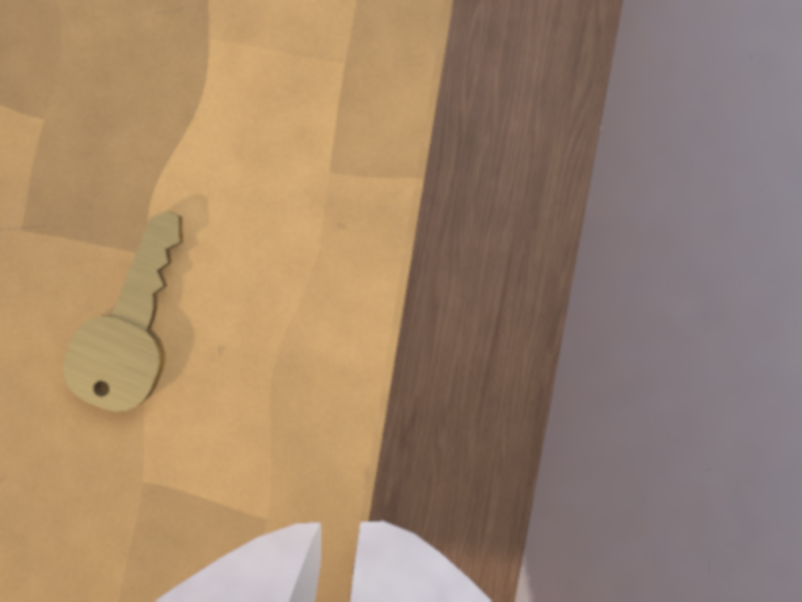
(1) To aim at the key near column 127, row 330, where should the TCP go, across and up or down? Tell me briefly.
Solution: 0.050 meters left and 0.050 meters up to line up with the key near column 127, row 330.
(2) Does the spot at pixel column 149, row 121 appear on the left or right relative to the tool tip? Tell me briefly.
Solution: Left, no doubt.
(3) In this image, is the spot at pixel column 7, row 458 less than 0.04 meters from the tips of the fingers? Write 1 for yes and 0 for no.
Solution: 0
(4) Is the spot at pixel column 124, row 500 inside 0.1 meters of the manipulator's finger tips? Write 1 for yes and 0 for no.
Solution: 1
